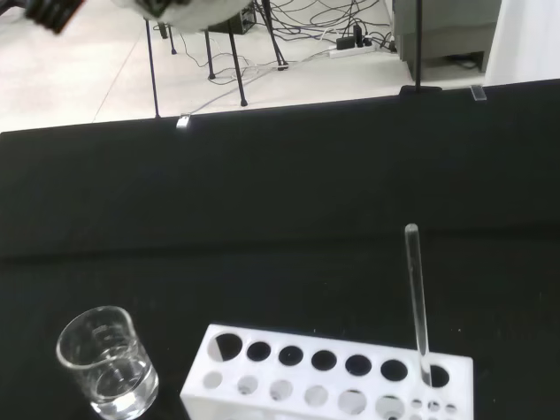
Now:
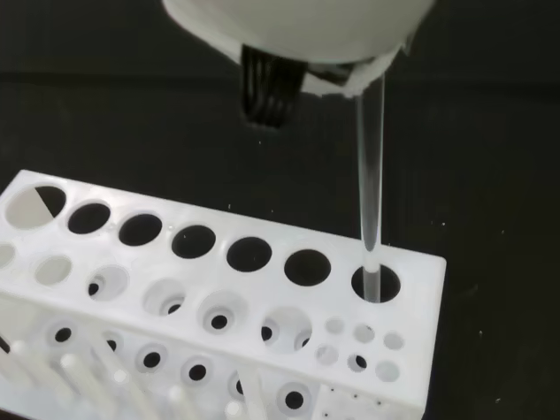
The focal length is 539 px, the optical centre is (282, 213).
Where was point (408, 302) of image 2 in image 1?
[455, 386]
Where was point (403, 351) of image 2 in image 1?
[458, 414]
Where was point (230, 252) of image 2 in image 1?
[346, 365]
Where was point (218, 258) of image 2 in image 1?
[341, 369]
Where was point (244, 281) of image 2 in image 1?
[360, 382]
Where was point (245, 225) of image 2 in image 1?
[352, 347]
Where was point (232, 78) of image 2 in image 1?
[300, 235]
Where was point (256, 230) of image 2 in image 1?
[359, 350]
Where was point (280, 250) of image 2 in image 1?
[375, 361]
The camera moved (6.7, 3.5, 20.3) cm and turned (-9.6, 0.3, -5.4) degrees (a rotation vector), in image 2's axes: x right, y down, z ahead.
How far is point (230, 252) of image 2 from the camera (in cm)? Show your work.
Same point in image 1: (346, 365)
Lens distortion: small
Without the rotation = (346, 365) rotated by (9.6, -0.3, 5.4) degrees = (331, 276)
Disparity in x = 331 - 230 = 101 px
Pixels from centre = 331 - 282 = 49 px
Depth = (focal length * move right - pixels from centre * move ahead) / disparity = (539 * 6.7 - 49 * 20.3) / 101 = (3611.3 - 994.7) / 101 = 2616.6 / 101 = 25.9 cm
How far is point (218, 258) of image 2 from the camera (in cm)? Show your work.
Same point in image 1: (341, 369)
Lens distortion: small
Without the rotation = (341, 369) rotated by (9.6, -0.3, 5.4) degrees = (326, 279)
Disparity in x = 326 - 218 = 108 px
Pixels from centre = 326 - 282 = 44 px
Depth = (focal length * move right - pixels from centre * move ahead) / disparity = (539 * 6.7 - 44 * 20.3) / 108 = (3611.3 - 893.2) / 108 = 2718.1 / 108 = 25.2 cm
